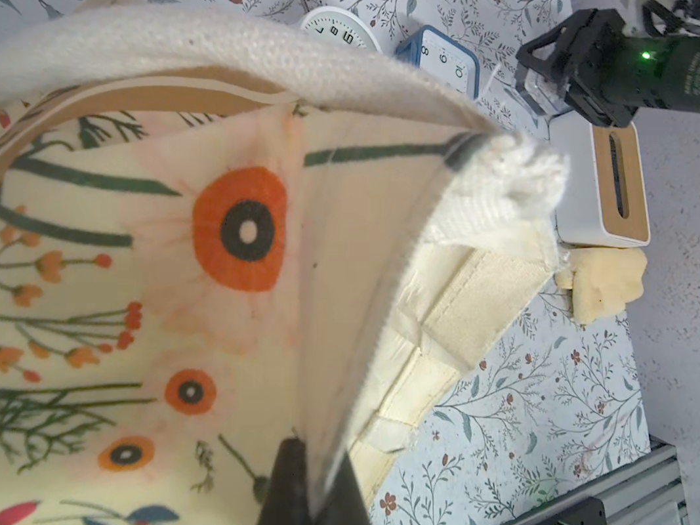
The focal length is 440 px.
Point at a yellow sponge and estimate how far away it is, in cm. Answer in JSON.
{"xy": [603, 277], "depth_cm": 60.3}
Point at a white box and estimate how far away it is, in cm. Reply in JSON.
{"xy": [603, 189], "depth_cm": 59.6}
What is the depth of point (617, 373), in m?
0.61
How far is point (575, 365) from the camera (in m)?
0.57
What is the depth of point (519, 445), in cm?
50.4
